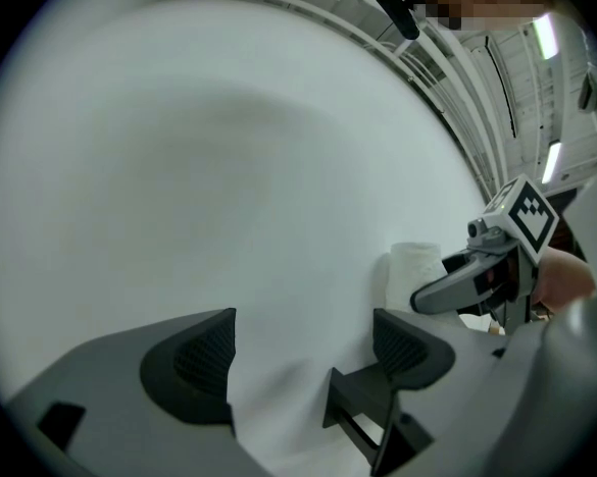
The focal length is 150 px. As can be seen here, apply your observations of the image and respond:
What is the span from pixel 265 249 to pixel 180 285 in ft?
0.245

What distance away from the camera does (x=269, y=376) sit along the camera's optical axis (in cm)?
11.1

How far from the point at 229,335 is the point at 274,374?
0.082m

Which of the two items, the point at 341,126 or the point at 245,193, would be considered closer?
the point at 245,193

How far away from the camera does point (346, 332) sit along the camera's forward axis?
14.7cm

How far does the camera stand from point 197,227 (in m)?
0.112

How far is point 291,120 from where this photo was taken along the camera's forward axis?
16.4 centimetres

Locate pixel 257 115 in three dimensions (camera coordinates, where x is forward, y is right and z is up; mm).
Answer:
(147, -48, 142)

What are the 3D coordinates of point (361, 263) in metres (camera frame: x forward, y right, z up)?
(0.168, 0.073, -0.029)

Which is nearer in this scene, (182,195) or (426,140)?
(182,195)

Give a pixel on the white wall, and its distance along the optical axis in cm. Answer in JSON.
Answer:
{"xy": [234, 162], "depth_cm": 13.1}

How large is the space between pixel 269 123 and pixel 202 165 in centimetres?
9.1

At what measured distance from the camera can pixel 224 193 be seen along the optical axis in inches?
4.87

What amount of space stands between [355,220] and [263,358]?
0.560 feet

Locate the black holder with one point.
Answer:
(363, 418)

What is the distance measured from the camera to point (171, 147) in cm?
10.9

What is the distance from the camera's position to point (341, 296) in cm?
15.1

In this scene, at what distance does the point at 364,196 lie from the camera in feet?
0.618

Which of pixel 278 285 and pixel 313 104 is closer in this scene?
pixel 278 285
